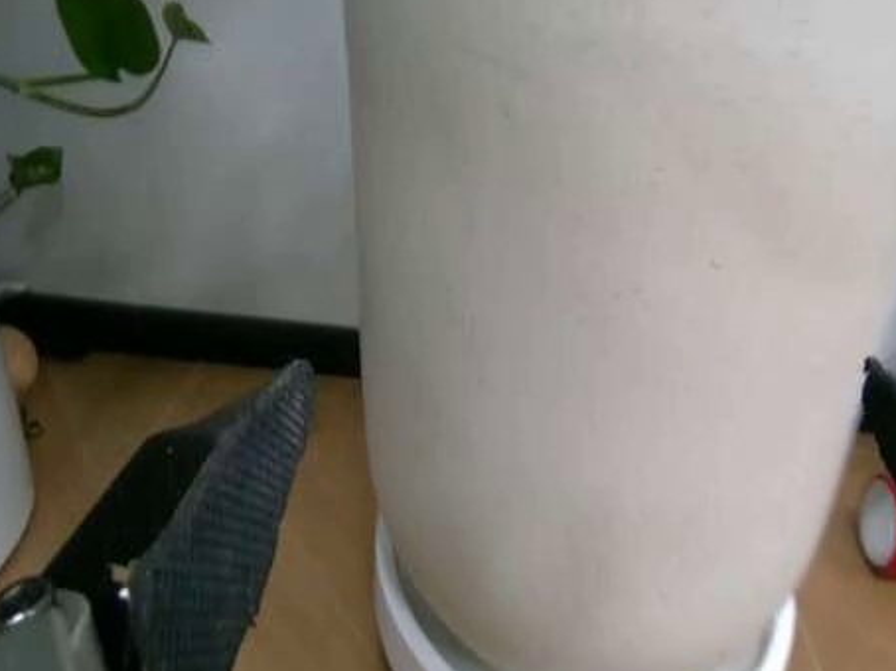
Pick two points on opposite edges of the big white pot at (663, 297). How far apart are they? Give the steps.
Physical size ≈ 32.6 cm
Edge pixels: (362, 297), (895, 297)
Size in the image = 895 − 362 = 533 px
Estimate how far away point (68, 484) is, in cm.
74.4
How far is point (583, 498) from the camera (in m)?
0.36
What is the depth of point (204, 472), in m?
0.08
